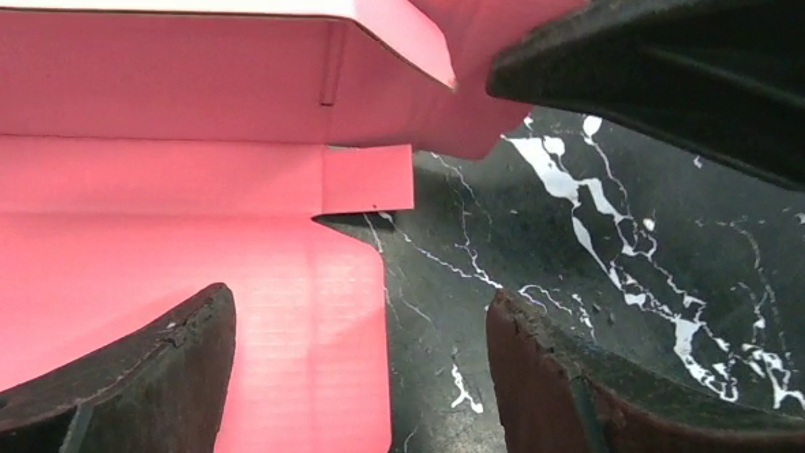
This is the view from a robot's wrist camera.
- how much do we shift the wrist sideways to center the fingers on the paper box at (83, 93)
Reply in plain English.
- Laterally, the paper box lies away from the gripper tips by 2.8 inches left.
- How deep is the paper box relative to the fingertips, in the gripper's pointing direction? Reply in plain English.
- For the fingertips to be even with the paper box, the arm must advance 1.7 inches.
